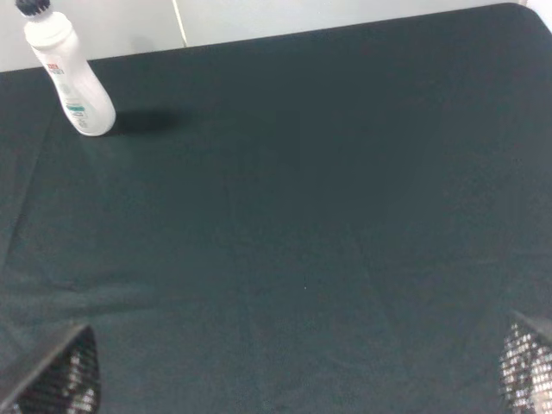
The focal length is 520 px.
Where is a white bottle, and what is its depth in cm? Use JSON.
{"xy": [87, 103], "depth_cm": 52.6}
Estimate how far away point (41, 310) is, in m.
0.428
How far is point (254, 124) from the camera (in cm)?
55.8
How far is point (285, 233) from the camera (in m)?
0.465
